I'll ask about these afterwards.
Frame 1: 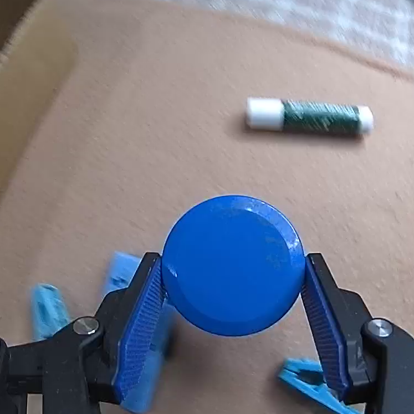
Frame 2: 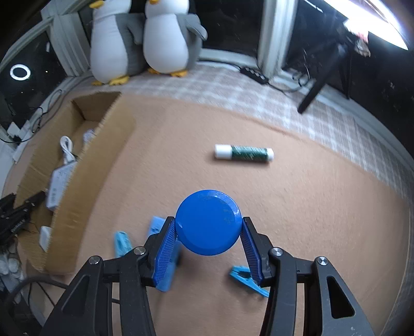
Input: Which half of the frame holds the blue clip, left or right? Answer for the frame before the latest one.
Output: left
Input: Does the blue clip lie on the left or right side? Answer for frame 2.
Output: left
